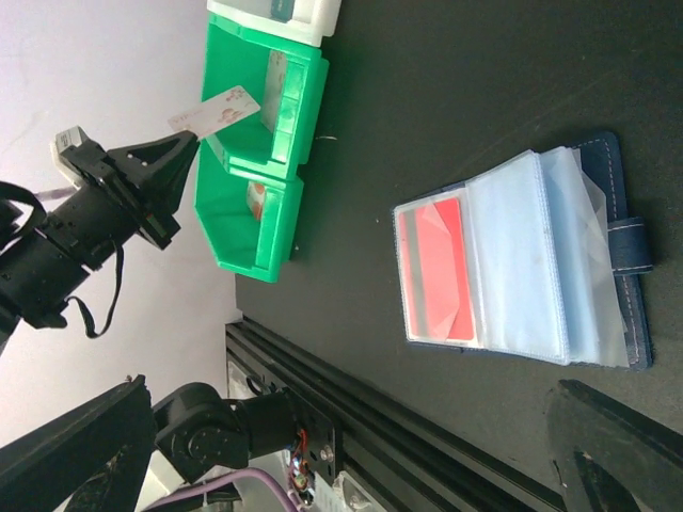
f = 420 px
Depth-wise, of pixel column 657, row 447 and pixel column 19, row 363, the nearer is pixel column 657, row 447.
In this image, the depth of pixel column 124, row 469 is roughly 0.084 m.
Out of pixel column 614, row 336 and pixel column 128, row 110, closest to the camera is pixel column 614, row 336.
